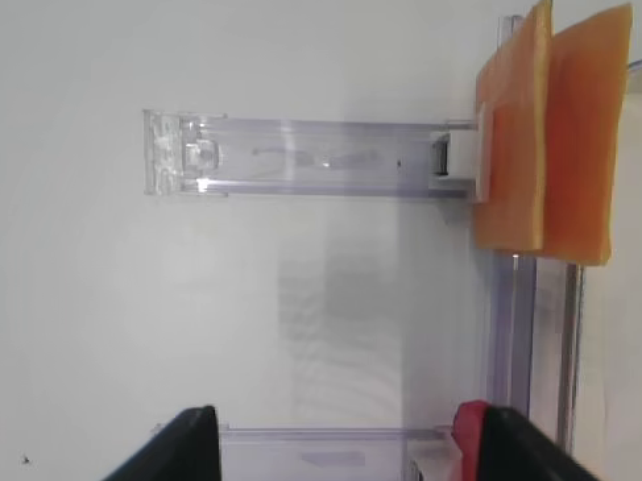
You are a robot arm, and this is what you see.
the outer slice near column 512, row 78 left-right offset relative to the gripper (cm; count left as positive)	-6.3
wrist frame vert delta from the tool axis to the outer slice near column 512, row 78 (cm; use signs: + is up)	+5.3
TCP approach distance the outer slice near column 512, row 78 (cm)	15.1
